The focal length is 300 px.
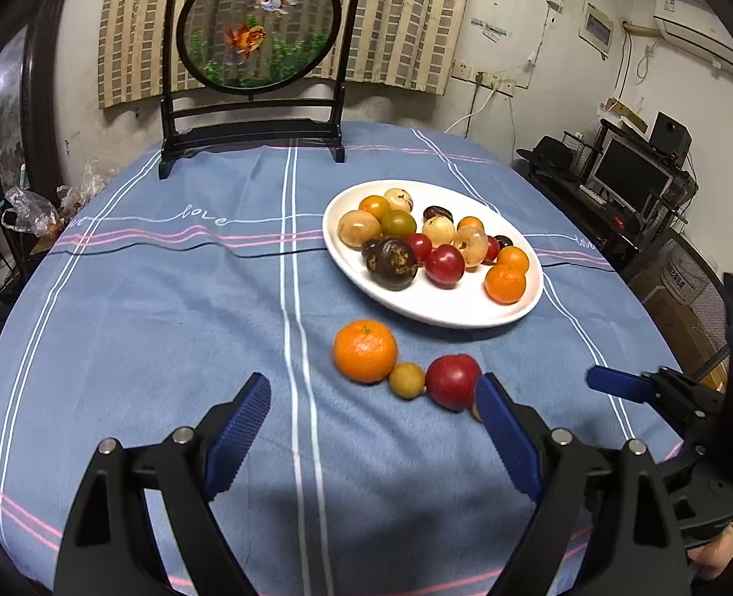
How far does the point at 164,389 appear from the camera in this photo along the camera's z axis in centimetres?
17.8

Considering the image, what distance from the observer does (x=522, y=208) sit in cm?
45.8

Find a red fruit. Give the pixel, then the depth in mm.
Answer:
(452,382), 191 mm

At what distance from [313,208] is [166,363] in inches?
10.16

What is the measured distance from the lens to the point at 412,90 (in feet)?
3.271

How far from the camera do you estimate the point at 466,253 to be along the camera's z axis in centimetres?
30.3

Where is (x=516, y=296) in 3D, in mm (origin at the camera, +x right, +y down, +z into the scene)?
(151, -1, 272)

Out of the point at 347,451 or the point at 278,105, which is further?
the point at 278,105

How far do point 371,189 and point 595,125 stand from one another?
5.543 feet

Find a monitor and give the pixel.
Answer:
(630, 175)

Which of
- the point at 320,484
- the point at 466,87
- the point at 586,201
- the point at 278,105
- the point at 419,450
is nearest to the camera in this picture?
the point at 320,484

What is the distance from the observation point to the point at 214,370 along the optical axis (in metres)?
0.200

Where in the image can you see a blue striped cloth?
(179,303)

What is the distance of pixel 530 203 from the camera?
0.480m

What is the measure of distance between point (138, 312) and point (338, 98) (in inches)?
19.49

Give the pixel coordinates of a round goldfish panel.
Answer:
[256,37]

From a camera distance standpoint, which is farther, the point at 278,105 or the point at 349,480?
the point at 278,105

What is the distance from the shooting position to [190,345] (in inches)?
8.20

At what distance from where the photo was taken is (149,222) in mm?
303

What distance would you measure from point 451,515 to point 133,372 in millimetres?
256

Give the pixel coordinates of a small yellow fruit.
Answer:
(406, 381)

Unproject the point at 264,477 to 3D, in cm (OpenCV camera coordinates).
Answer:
(-6.4, 11.2, 15.3)

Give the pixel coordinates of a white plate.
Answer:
(468,313)
